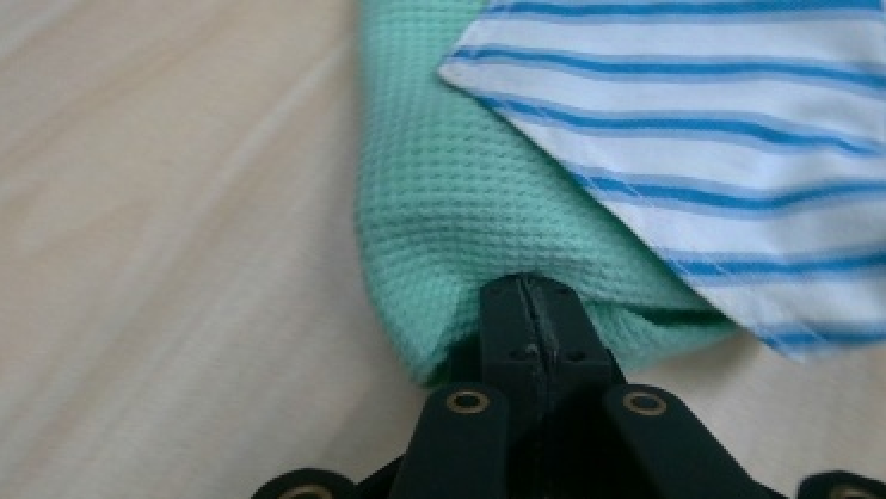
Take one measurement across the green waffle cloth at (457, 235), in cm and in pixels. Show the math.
Real size ≈ 4.1 cm
Edge pixels: (373, 300), (553, 161)
Size in the image = √((553 - 373)² + (300 - 161)²) = 227 px
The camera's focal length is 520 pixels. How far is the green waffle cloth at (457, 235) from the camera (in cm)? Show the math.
Depth = focal length × real size / size in the image = 520 × 4.1 / 227 = 9.4 cm
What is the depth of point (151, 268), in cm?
11.3
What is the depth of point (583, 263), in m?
0.09
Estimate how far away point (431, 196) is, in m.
0.09
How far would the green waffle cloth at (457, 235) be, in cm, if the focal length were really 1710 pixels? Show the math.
Depth = focal length × real size / size in the image = 1710 × 4.1 / 227 = 30.9 cm
